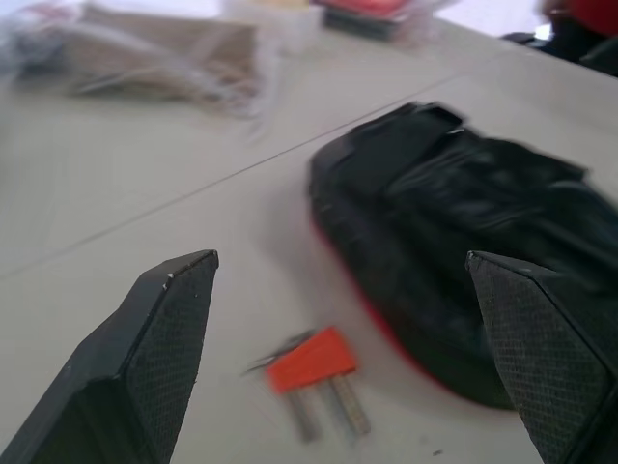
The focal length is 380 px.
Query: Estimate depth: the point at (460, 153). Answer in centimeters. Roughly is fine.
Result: Estimated at 26 cm.
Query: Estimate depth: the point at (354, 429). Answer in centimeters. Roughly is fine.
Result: Estimated at 20 cm.
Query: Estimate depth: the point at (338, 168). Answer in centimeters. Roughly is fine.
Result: Estimated at 25 cm.
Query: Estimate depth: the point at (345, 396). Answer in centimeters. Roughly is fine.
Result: Estimated at 21 cm.
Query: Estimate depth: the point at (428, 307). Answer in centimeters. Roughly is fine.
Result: Estimated at 20 cm.
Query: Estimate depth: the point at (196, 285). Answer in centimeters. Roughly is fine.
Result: Estimated at 8 cm.
